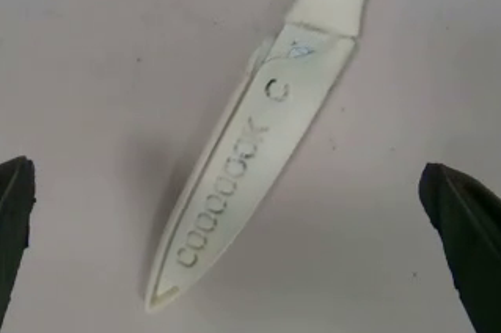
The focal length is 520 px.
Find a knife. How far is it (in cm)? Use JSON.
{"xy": [297, 62], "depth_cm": 17.1}
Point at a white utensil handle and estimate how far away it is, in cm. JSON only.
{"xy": [325, 10], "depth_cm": 16.9}
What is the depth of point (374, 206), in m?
0.185
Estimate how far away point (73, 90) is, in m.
0.180
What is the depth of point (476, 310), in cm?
10.2
